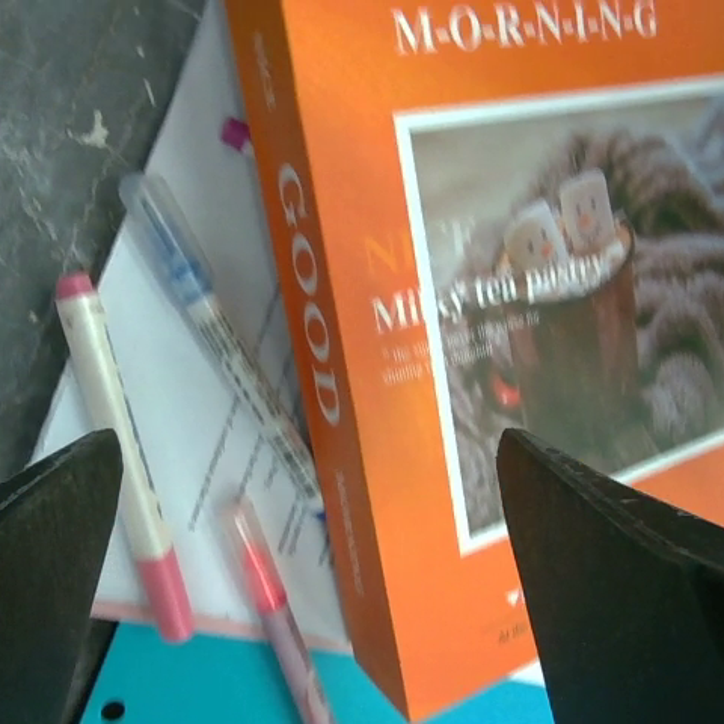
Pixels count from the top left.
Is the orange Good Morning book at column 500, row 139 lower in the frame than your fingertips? nope
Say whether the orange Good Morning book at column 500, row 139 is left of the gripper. nope
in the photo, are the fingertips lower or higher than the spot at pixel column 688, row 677 higher
